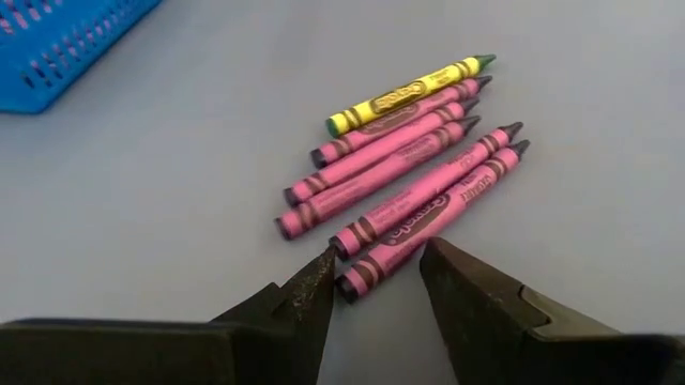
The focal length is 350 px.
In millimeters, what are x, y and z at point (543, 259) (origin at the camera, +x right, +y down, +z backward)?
(59, 19, -102)

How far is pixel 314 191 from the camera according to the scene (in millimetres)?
114

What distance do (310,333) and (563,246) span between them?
0.270 feet

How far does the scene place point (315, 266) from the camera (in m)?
0.09

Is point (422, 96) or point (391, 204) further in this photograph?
point (422, 96)

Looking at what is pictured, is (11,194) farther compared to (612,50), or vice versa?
(612,50)

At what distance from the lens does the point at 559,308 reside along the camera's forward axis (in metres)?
0.06

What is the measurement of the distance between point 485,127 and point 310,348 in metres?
0.11

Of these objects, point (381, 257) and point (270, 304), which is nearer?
point (270, 304)

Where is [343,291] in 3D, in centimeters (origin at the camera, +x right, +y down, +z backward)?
(-0.1, 2.7, -9.6)

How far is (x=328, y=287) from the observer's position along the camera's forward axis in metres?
0.08

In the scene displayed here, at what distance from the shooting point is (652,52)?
0.15 meters

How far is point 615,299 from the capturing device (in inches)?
3.72

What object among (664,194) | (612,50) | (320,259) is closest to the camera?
(320,259)

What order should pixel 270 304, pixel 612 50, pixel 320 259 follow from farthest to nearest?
pixel 612 50 > pixel 320 259 > pixel 270 304

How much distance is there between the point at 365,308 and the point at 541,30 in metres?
0.16

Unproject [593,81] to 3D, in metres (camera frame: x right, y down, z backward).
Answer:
(0.104, -0.048, -0.144)

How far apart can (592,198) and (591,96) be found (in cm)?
5.2

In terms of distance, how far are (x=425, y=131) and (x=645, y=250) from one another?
7.6cm

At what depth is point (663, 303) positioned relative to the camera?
9.3cm

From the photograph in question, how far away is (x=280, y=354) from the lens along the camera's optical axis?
0.05 metres

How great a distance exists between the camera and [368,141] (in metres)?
0.13

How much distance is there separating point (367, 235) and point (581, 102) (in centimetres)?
10.6
